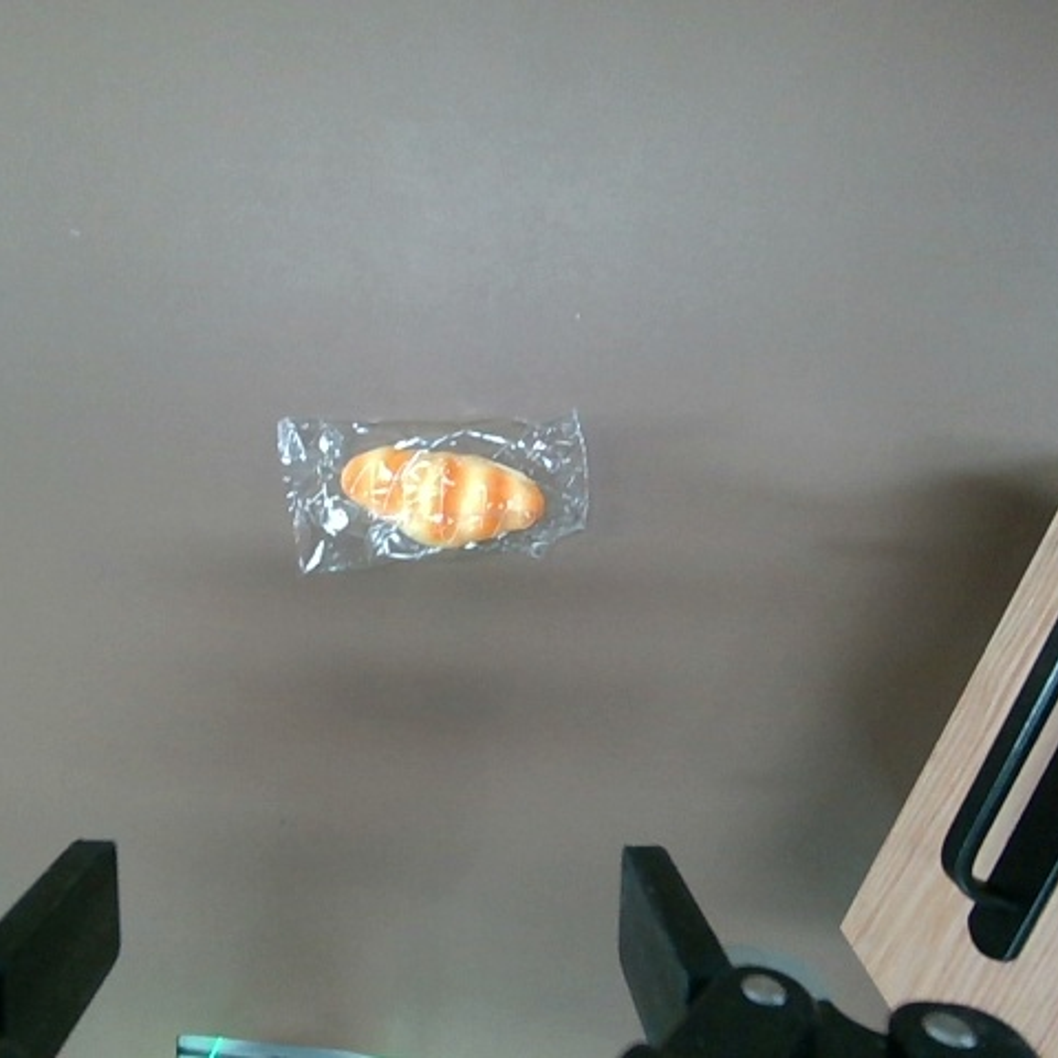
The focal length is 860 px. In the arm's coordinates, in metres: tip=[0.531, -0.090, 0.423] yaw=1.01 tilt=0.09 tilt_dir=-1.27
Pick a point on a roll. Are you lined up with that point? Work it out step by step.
Roll: pixel (439, 494)
Where the gripper would land: (439, 479)
Offset right in the picture ~ 0.000 m
Offset up in the picture ~ -0.009 m
Picture right, in the arm's axes = (cos(yaw), sin(yaw)) = (cos(1.01), sin(1.01)) = (0.532, 0.847)
Picture up, in the arm's axes = (-sin(yaw), cos(yaw)) = (-0.847, 0.532)
Move = offset right * picture right + offset up * picture up = 0.000 * (0.532, 0.847) + (-0.009) * (-0.847, 0.532) = (0.008, -0.005) m
New position = tip + move = (0.531, -0.090) + (0.008, -0.005) = (0.539, -0.095) m
Length of the move = sqrt(0.008**2 + (-0.005)**2) = 0.009 m
Lined up (within 0.02 m)? 0.009 < 0.02, so yes
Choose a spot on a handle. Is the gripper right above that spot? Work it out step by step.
Handle: pixel (1032, 688)
Where the gripper would land: (439, 479)
Offset right in the picture ~ 0.248 m
Offset up in the picture ~ -0.052 m
Picture right, in the arm's axes = (cos(yaw), sin(yaw)) = (cos(1.01), sin(1.01)) = (0.532, 0.847)
Picture up, in the arm's axes = (-sin(yaw), cos(yaw)) = (-0.847, 0.532)
Move = offset right * picture right + offset up * picture up = 0.248 * (0.532, 0.847) + (-0.052) * (-0.847, 0.532) = (0.176, 0.182) m
New position = tip + move = (0.531, -0.090) + (0.176, 0.182) = (0.707, 0.092) m
Length of the move = sqrt(0.176**2 + 0.182**2) = 0.253 m
Lined up (within 0.02 m)? 0.253 >= 0.02, so no
